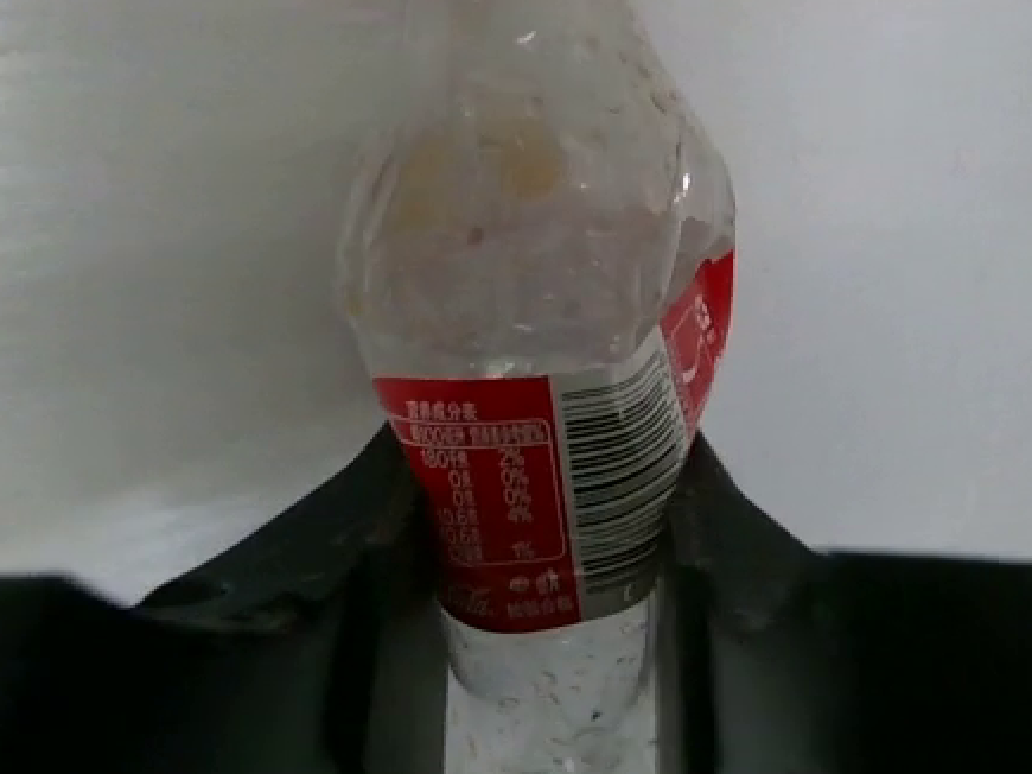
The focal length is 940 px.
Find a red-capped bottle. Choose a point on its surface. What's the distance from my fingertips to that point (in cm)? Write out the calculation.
Where the fingertips would meet: at (562, 429), depth ≈ 14.9 cm
Red-capped bottle: at (532, 271), depth ≈ 9.9 cm
Ahead = object depth - fingertip depth = 9.9 - 14.9 = -5.0 cm
Right of the fingertips ≈ -0.1 cm
Down from the fingertips ≈ -2.2 cm
Total distance = √(ahead² + right² + down²) = √((-5.0)² + (-0.1)² + (-2.2)²) = 5.5 cm
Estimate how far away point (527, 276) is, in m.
0.099
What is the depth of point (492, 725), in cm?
12.3
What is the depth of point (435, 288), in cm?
10.0
